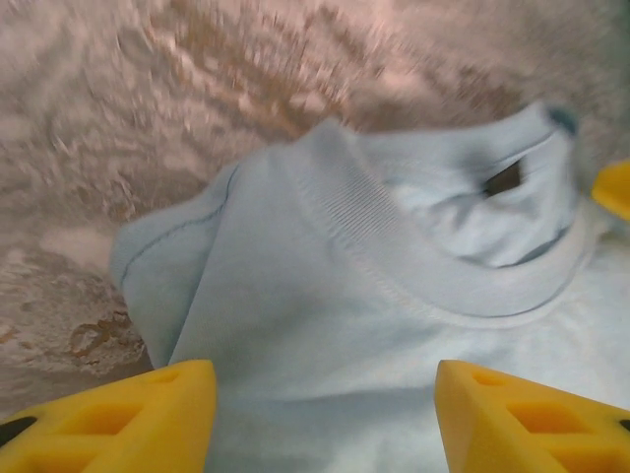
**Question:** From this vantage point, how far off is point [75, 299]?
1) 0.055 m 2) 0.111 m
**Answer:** 2)

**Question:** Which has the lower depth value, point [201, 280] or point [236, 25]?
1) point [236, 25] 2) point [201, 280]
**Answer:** 2)

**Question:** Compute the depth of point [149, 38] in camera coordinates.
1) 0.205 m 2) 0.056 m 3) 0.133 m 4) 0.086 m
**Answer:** 3)

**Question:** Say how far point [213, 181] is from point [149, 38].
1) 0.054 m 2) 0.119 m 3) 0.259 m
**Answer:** 1)

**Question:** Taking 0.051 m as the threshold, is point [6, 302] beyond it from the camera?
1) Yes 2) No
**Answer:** 1)

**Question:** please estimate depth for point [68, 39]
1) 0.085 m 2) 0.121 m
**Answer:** 2)

